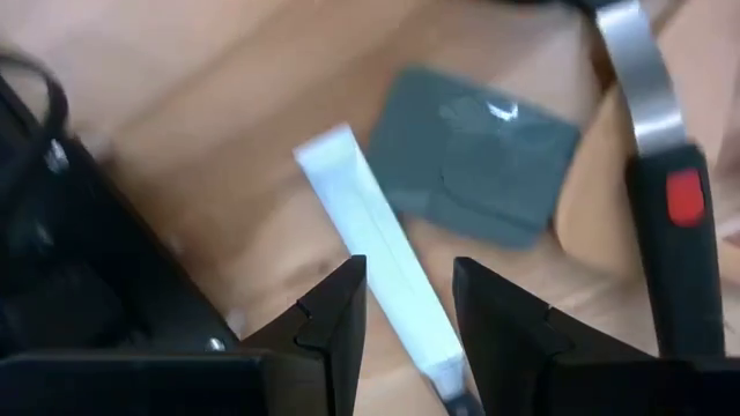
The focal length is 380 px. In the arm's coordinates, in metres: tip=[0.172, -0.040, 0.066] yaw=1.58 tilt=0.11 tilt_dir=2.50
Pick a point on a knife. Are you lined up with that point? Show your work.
Knife: at (376, 250)
Where the gripper would land: (383, 211)
Gap right in the image: about -0.004 m
Gap up in the image: about -0.021 m
Image right, in the arm's axes = (cos(yaw), sin(yaw)) = (cos(1.58), sin(1.58)) = (-0.009, 1.000)
Image up, in the arm's axes = (-sin(yaw), cos(yaw)) = (-1.000, -0.009)
Move = gap right * image right + gap up * image up = -0.004 * (-0.009, 1.000) + (-0.021) * (-1.000, -0.009) = (0.021, -0.004) m
Goal = tip + move = (0.172, -0.040) + (0.021, -0.004) = (0.193, -0.044) m
Length of the move = sqrt(0.021^2 + (-0.004)^2) = 0.021 m
Lined up (within 0.02 m)? 0.021 >= 0.02, so no
